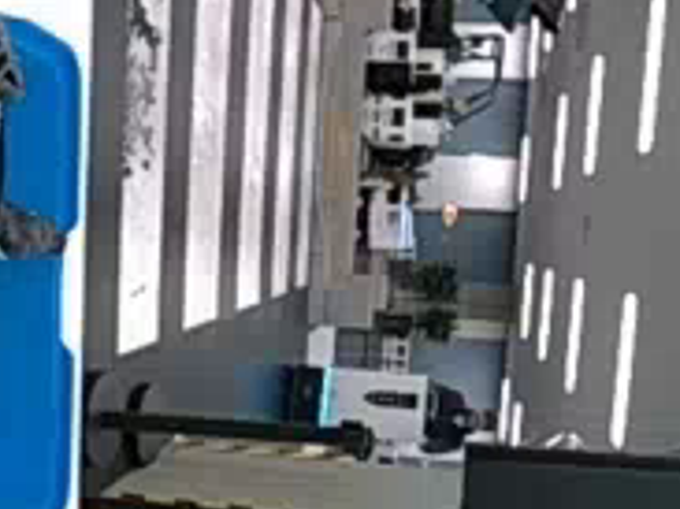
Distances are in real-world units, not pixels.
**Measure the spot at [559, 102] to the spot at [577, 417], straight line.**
385 cm

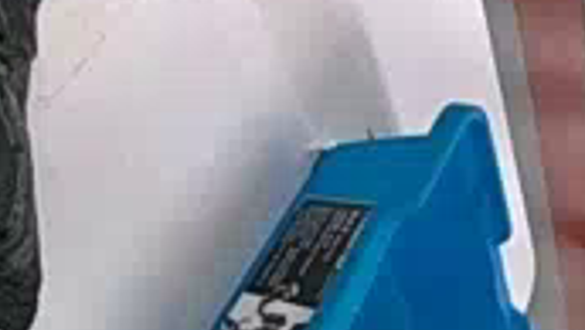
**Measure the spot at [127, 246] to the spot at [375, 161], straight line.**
13 cm

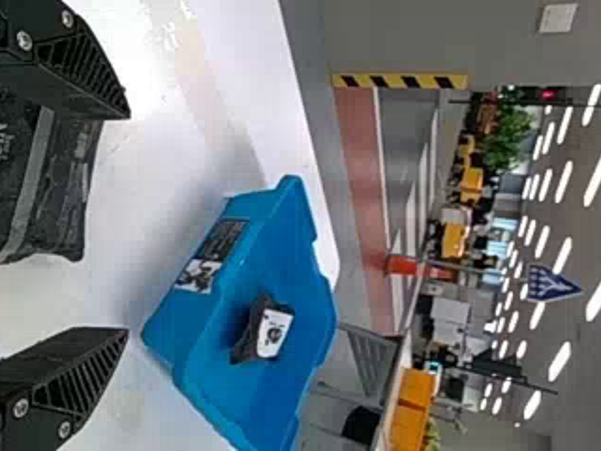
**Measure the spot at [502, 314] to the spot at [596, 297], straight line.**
410 cm

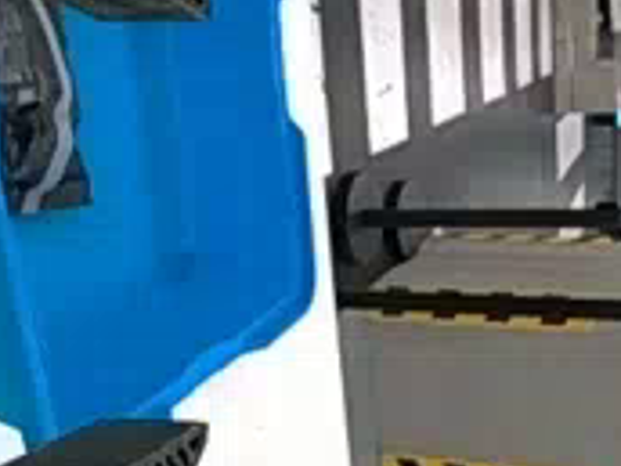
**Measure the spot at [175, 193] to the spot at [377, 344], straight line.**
235 cm

